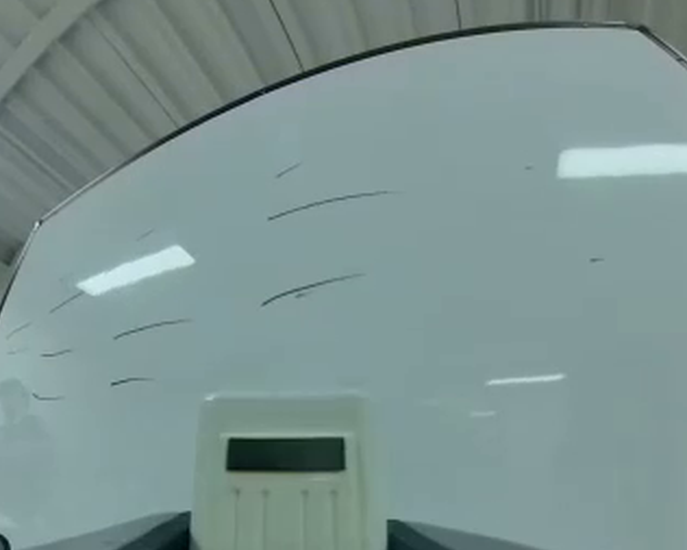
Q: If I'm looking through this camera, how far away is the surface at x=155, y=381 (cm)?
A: 24.0 cm
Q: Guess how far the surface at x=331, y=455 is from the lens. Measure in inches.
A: 3.0 in
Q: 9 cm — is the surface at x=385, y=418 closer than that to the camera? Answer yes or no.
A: No
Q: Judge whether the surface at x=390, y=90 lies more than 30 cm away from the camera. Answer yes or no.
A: Yes
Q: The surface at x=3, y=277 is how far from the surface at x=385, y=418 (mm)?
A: 3313 mm
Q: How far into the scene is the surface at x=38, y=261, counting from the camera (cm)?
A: 48.6 cm
